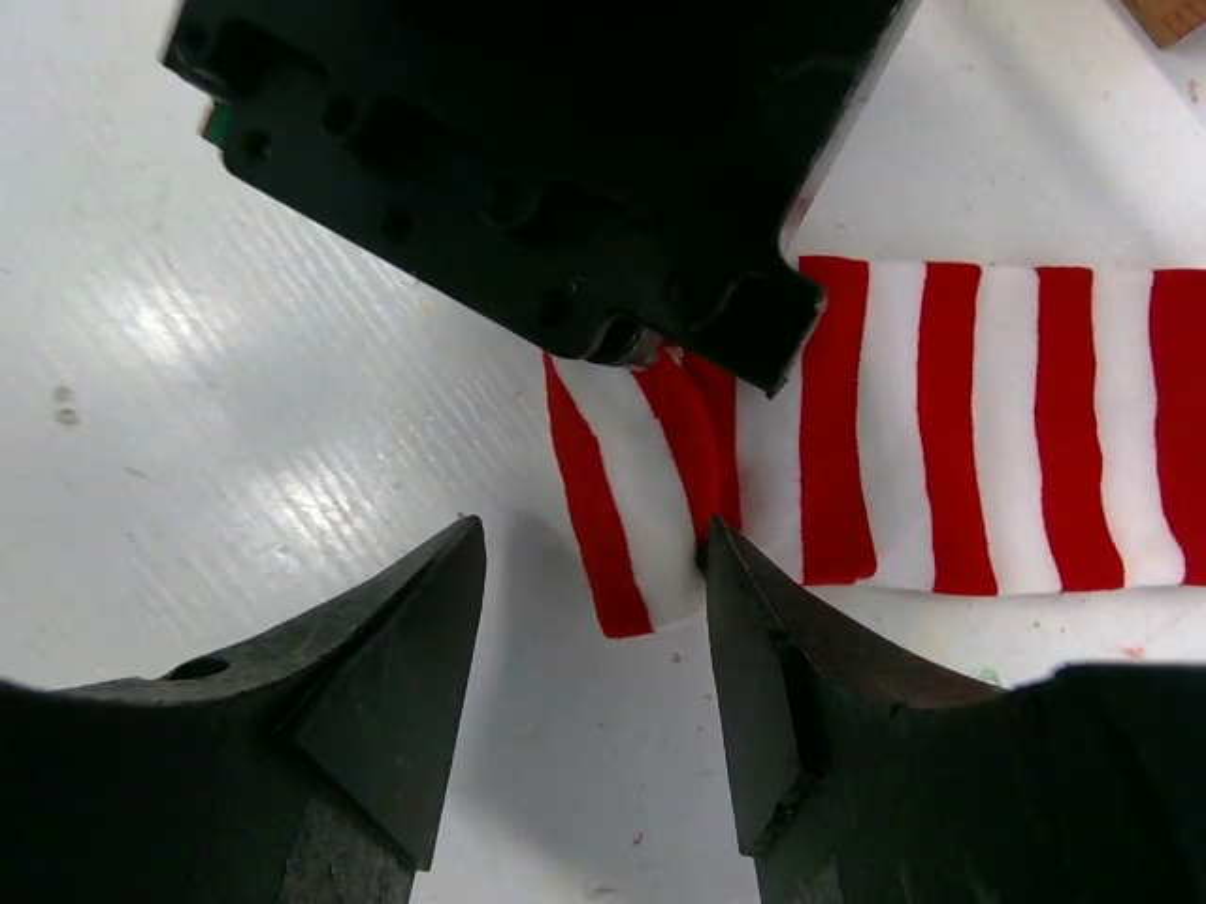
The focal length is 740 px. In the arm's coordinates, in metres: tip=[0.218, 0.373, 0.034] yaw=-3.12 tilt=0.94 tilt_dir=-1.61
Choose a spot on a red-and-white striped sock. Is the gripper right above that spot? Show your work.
Red-and-white striped sock: pixel (986, 432)
Spot straight below the gripper: (589, 536)
Offset right in the picture ≈ 0.100 m
Offset up in the picture ≈ 0.025 m
Picture right, in the arm's axes = (cos(yaw), sin(yaw)) = (cos(-3.12), sin(-3.12)) = (-1.000, -0.022)
Picture up, in the arm's axes = (-sin(yaw), cos(yaw)) = (0.022, -1.000)
Move = offset right × picture right + offset up × picture up = 0.100 × (-1.000, -0.022) + 0.025 × (0.022, -1.000) = (-0.099, -0.027) m
Target = tip + move = (0.218, 0.373) + (-0.099, -0.027) = (0.119, 0.346) m
Distance to move = √((-0.099)² + (-0.027)²) = 0.103 m
Lined up (within 0.02 m)? 0.103 ≥ 0.02, so no
